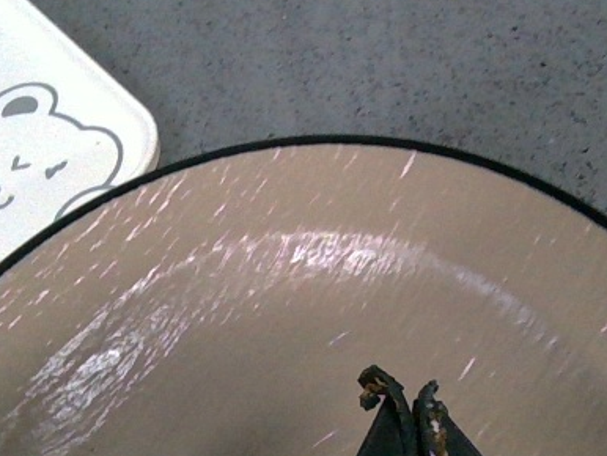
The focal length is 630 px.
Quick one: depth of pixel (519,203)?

17.4 centimeters from the camera.

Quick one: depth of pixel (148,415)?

17.5 centimeters from the camera.

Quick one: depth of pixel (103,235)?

19.0 centimeters from the camera.

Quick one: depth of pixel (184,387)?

17.9 centimeters from the camera.

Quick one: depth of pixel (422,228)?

18.4 centimeters from the camera.

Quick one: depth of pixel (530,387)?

15.8 centimeters from the camera.

